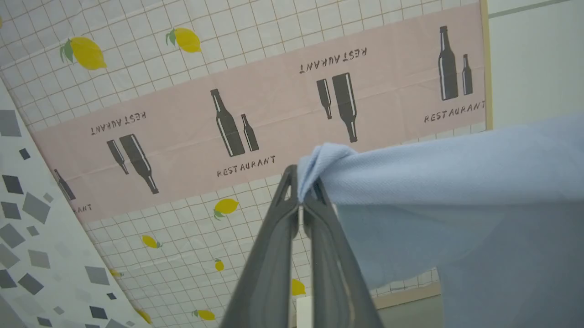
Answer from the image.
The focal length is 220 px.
The image puts the spot at pixel x=299, y=128 at a depth of 23.3 inches.
By my estimate, the lemon-print grid sheet at pixel x=182, y=237 is 26.9 inches from the camera.
The spot at pixel x=449, y=71 has a depth from the camera of 22.1 inches.
Measured point to point, the spot at pixel x=69, y=41 and the spot at pixel x=163, y=245 are 23.8 inches apart.
As for the spot at pixel x=69, y=41 and the spot at pixel x=163, y=245, the farther away is the spot at pixel x=163, y=245.
Straight-line distance, the spot at pixel x=370, y=36 to the lemon-print grid sheet at pixel x=182, y=237: 30.3 inches.
The estimated depth of the spot at pixel x=370, y=36 from the camera is 21.0 inches.
The spot at pixel x=249, y=207 sits 25.9 inches from the camera.
